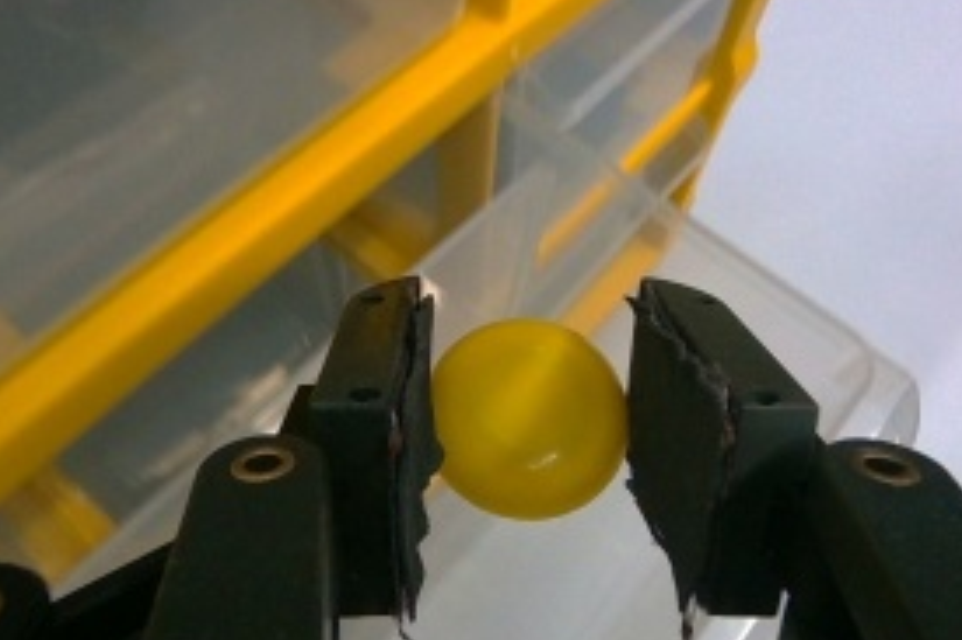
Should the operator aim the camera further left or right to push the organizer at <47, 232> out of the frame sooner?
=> Right
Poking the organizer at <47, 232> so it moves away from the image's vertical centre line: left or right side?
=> Right
